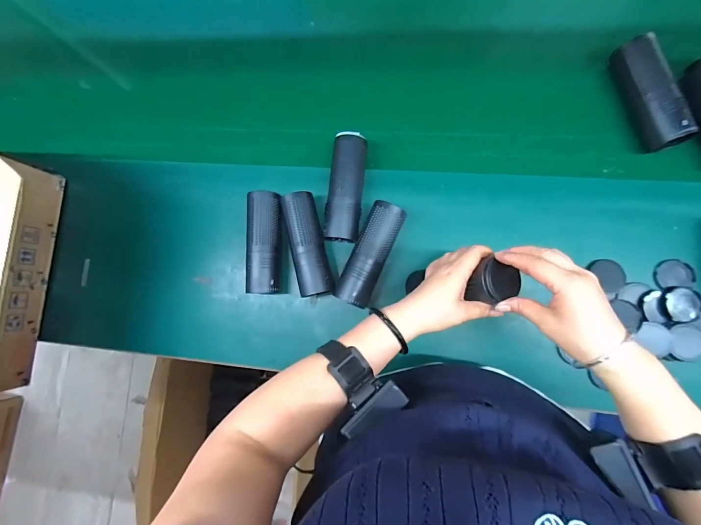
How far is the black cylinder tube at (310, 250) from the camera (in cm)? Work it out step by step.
Endpoints: (294, 191), (318, 295)
Actual span ~ 17.0 cm
Span in the image = sqrt((318 - 294)**2 + (295 - 191)**2) = 107 px
Focal length ~ 340 px
Depth = focal length * actual span / span in the image = 340 * 17.0 / 107 = 54.0 cm
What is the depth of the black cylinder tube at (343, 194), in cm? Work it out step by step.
Endpoints: (351, 131), (340, 240)
Actual span ~ 17.3 cm
Span in the image = sqrt((351 - 340)**2 + (240 - 131)**2) = 110 px
Depth = focal length * actual span / span in the image = 340 * 17.3 / 110 = 53.5 cm
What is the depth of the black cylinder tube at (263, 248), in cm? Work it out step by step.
Endpoints: (265, 190), (263, 294)
Actual span ~ 16.8 cm
Span in the image = sqrt((265 - 263)**2 + (294 - 190)**2) = 104 px
Depth = focal length * actual span / span in the image = 340 * 16.8 / 104 = 54.9 cm
